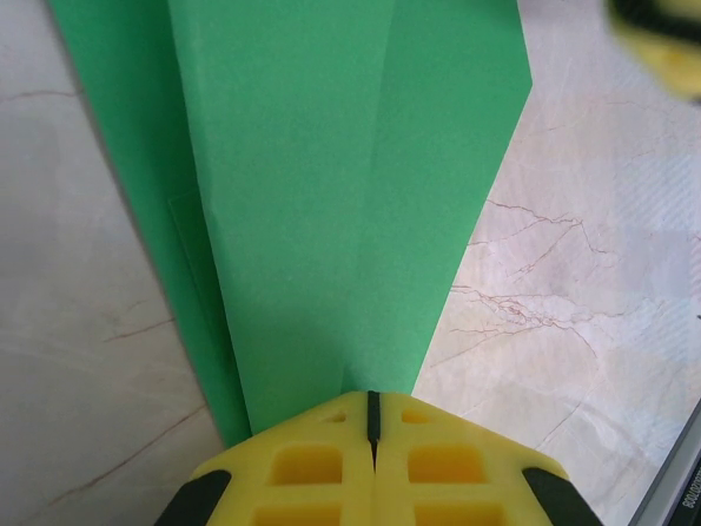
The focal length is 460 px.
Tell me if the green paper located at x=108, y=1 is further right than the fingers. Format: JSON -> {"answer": false}
